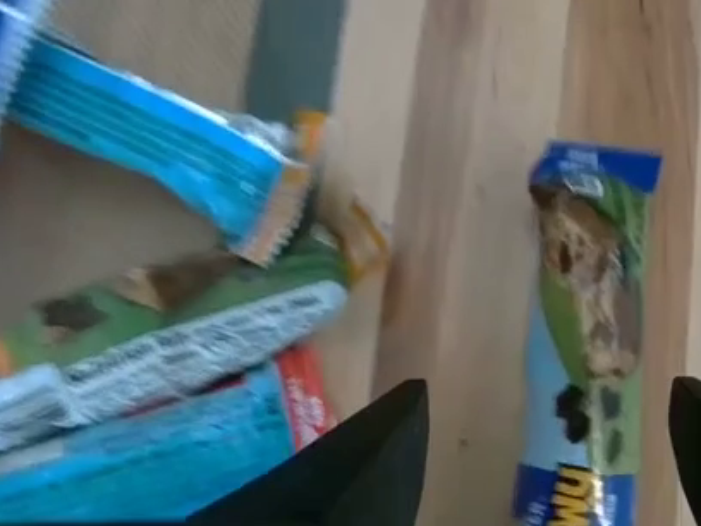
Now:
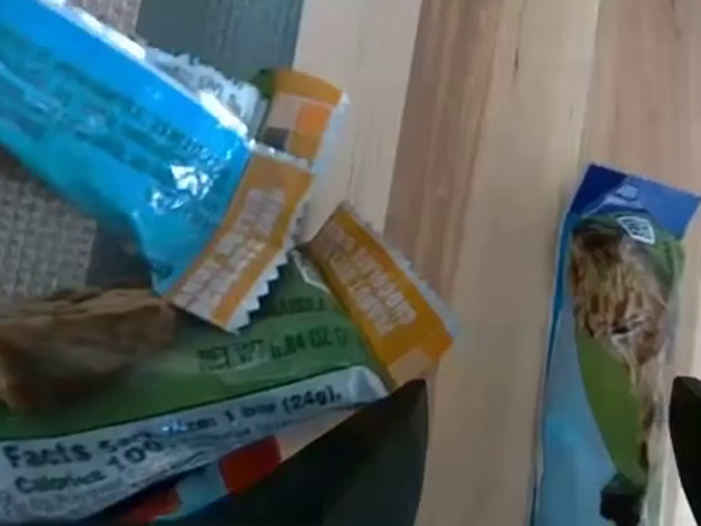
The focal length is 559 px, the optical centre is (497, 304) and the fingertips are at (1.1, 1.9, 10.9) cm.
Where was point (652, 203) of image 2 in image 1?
[609, 165]
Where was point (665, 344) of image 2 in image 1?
[610, 274]
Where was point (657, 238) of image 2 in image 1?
[606, 190]
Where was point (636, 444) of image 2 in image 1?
[581, 354]
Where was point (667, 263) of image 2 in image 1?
[616, 210]
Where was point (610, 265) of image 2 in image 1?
[553, 214]
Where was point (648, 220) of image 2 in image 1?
[598, 178]
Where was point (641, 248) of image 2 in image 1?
[584, 199]
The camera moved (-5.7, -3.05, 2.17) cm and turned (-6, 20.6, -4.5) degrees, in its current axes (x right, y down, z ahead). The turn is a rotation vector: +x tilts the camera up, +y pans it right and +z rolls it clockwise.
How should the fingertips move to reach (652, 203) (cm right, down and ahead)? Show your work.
In image 1: (609, 165)
Lens distortion: small
Without the rotation = (609, 165) rotated by (6, -20.6, 4.5) degrees = (419, 104)
Parallax in x = 419 − 652 = -233 px
Pixels from centre = 419 − 497 = -78 px
Depth = (focal length × move right − pixels from centre × move ahead) / parallax = (559 × (-5.7) − (-78) × 2.17) / (-233) = (-3186.3 − (-169.26)) / (-233) = -3017.04 / (-233) = 12.9 cm
Right of the camera = (x − centre x) × depth / focal length = (652 − 497) × 12.9 / 559 = 3.6 cm
Down from the camera = (y − centre y) × depth / focal length = (203 − 304) × 12.9 / 559 = -2.3 cm
Offset = (right, down, depth) − fingertips = (3.6, -2.3, 12.9) − (1.1, 1.9, 10.9) = (2.5, -4.2, 2.0) cm
Would the fingertips close on that exact spot? no
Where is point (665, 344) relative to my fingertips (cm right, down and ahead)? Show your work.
In image 1: (610, 274)
Lens distortion: small
Without the rotation = (610, 274) rotated by (6, -20.6, 4.5) degrees = (411, 216)
Parallax in x = 411 − 665 = -254 px
Pixels from centre = 411 − 497 = -86 px
Depth = (focal length × move right − pixels from centre × move ahead) / parallax = (559 × (-5.7) − (-86) × 2.17) / (-254) = (-3186.3 − (-186.62)) / (-254) = -2999.68 / (-254) = 11.8 cm
Right of the camera = (x − centre x) × depth / focal length = (665 − 497) × 11.8 / 559 = 3.5 cm
Down from the camera = (y − centre y) × depth / focal length = (344 − 304) × 11.8 / 559 = 0.8 cm
Offset = (right, down, depth) − fingertips = (3.5, 0.8, 11.8) − (1.1, 1.9, 10.9) = (2.4, -1.1, 0.9) cm
Would the fingertips close on that exact spot? maybe
